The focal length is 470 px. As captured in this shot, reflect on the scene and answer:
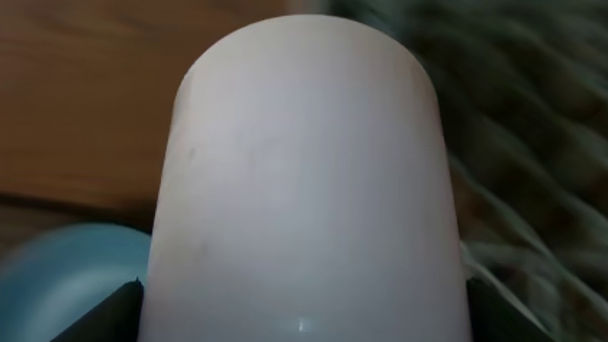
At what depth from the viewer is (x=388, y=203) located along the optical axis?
81mm

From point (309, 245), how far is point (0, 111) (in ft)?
1.510

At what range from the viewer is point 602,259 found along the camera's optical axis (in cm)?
29.2

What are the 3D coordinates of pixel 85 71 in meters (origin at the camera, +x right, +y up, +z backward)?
(-0.204, 0.093, -0.426)

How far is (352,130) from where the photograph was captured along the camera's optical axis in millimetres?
86

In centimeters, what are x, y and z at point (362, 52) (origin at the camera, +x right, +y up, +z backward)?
(1.2, 2.5, -9.7)

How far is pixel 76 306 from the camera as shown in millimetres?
351

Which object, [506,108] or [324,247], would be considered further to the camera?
[506,108]

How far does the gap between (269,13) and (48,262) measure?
10.55 inches

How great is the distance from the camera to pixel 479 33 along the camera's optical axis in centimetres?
35.0

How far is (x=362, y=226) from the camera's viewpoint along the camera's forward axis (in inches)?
3.05

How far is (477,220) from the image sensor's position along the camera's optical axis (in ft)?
1.045

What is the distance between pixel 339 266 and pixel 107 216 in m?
0.345

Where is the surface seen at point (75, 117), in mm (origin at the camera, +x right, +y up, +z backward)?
(-205, 48, -412)

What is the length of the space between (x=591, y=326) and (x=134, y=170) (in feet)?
1.119

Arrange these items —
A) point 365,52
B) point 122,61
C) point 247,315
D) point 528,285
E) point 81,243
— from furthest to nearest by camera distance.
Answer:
point 122,61 → point 81,243 → point 528,285 → point 365,52 → point 247,315

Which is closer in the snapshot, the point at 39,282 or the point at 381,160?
the point at 381,160

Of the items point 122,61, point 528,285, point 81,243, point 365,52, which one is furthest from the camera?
point 122,61

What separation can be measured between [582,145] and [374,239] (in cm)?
30.2

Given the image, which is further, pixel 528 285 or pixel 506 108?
pixel 506 108

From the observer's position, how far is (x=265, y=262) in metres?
0.074

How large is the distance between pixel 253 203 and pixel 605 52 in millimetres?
346

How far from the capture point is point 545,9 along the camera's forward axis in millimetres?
337
